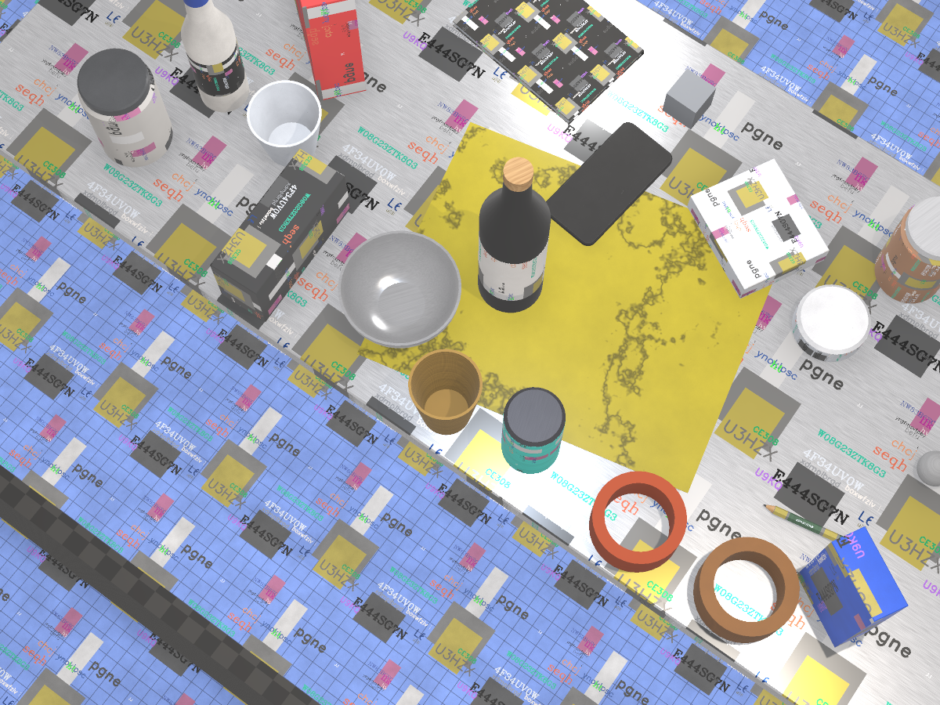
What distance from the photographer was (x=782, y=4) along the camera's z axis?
2.888m

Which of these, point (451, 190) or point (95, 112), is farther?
point (451, 190)

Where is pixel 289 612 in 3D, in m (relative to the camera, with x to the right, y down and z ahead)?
(-0.292, 0.419, 2.521)

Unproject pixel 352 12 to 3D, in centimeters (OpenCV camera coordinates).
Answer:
(-13.0, -37.8, 173.7)

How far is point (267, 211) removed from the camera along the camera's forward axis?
1757 millimetres

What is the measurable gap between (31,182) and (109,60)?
1073 mm

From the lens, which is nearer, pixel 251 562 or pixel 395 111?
pixel 395 111

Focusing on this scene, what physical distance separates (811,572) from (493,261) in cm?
47.4

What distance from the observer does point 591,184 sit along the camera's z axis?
6.100 ft

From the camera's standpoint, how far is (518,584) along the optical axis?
253.7cm

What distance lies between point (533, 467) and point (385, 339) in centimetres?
22.8

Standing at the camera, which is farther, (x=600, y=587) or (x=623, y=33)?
(x=600, y=587)

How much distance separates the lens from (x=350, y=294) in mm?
1792

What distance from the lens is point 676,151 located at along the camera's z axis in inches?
74.15

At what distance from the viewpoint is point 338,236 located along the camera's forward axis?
1.846 m

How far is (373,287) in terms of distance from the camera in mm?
1818

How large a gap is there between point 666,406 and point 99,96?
0.727 m
